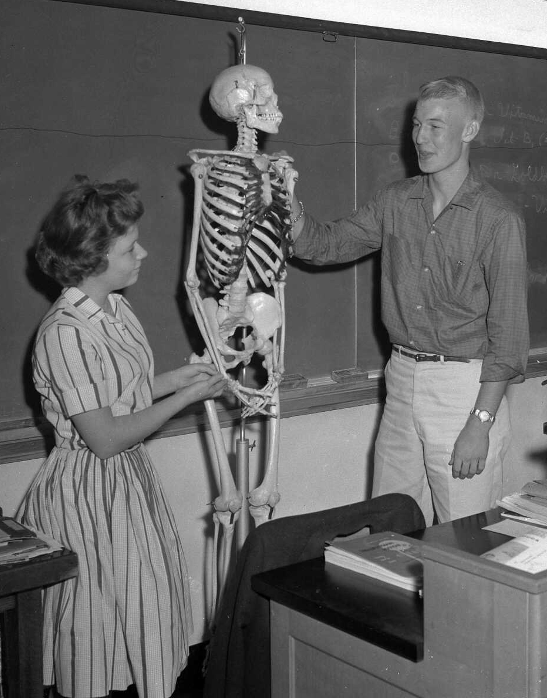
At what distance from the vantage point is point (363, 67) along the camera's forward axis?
322cm

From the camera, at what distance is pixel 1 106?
2461 millimetres

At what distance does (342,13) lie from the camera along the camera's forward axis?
3.29m

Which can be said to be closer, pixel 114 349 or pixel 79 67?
pixel 114 349

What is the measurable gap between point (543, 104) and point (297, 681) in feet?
9.56

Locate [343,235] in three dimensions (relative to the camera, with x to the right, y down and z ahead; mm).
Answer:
(237, -384, 2891)

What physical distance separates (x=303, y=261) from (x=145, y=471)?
114cm

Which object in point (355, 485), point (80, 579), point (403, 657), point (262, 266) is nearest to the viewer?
point (403, 657)

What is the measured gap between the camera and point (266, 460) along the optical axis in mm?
2974

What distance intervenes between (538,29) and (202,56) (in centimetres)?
199

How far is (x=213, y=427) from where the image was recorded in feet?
8.07

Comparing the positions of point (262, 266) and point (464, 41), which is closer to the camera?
point (262, 266)

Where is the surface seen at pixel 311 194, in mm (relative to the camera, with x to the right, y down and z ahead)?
(141, -565, 3132)

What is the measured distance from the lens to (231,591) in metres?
1.97

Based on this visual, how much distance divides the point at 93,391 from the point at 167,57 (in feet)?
4.14

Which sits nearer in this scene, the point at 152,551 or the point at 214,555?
the point at 152,551

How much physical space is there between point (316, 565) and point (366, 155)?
1.84 meters

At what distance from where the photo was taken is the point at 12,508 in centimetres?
267

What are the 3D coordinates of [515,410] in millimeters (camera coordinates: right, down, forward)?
(1128, 286, 3974)

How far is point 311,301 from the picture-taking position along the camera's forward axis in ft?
10.5

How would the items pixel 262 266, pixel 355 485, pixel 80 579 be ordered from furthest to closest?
pixel 355 485 > pixel 262 266 > pixel 80 579

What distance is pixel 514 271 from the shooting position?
2579 millimetres

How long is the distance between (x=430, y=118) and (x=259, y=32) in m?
0.70
